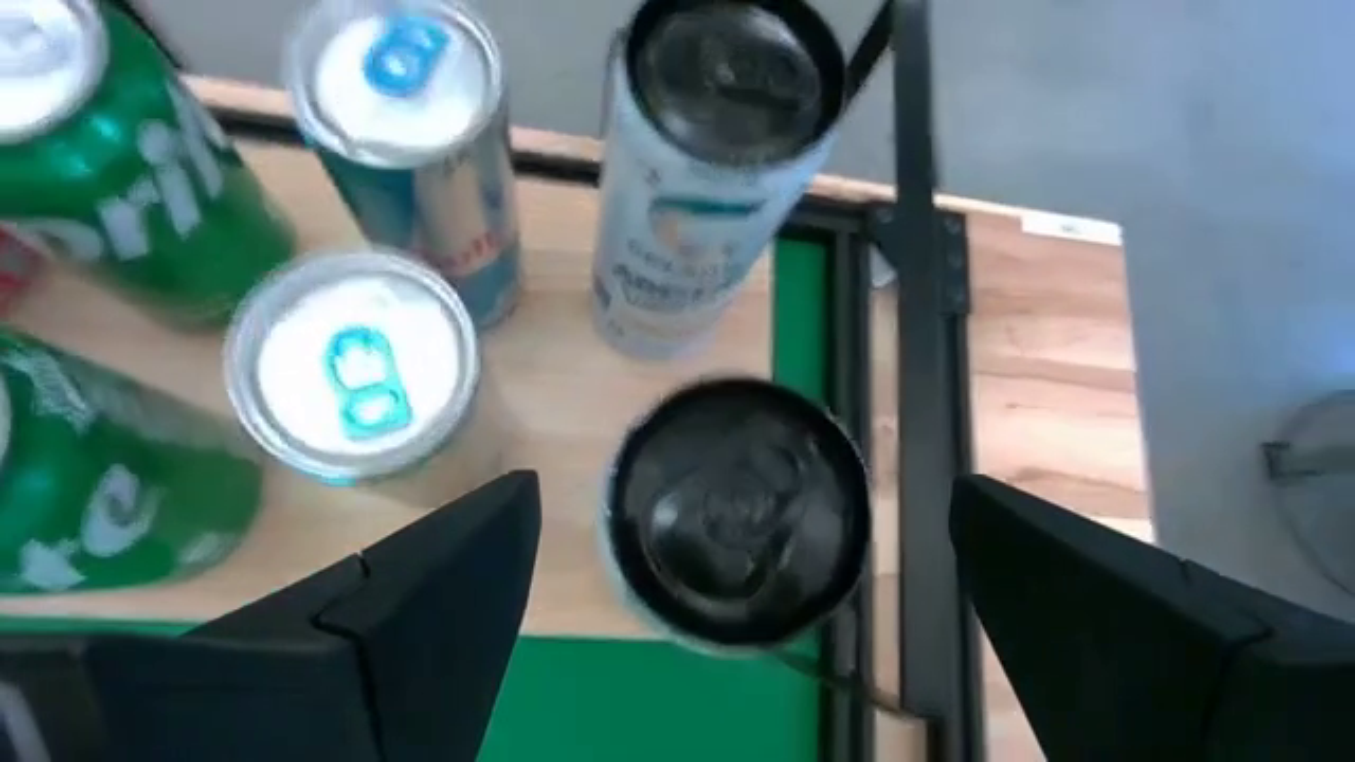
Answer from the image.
Q: Quick check: width of the canned beverage in cm? Answer in JSON.
A: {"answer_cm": 5.1}
Q: What's the distance to the canned beverage from the camera position in cm? Answer in JSON.
A: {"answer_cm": 13.4}
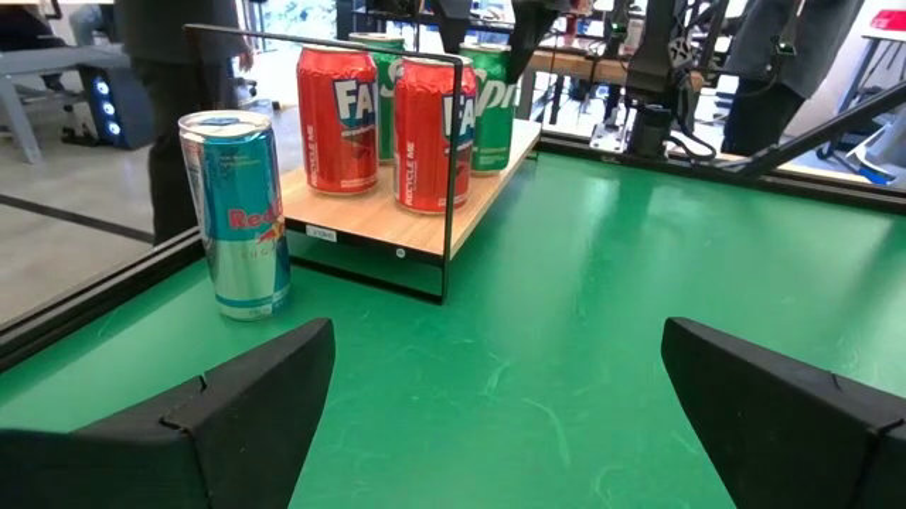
Q: What's the distance to the blue-silver Red Bull can from the camera position in cm? Answer in JSON.
A: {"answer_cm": 28.7}
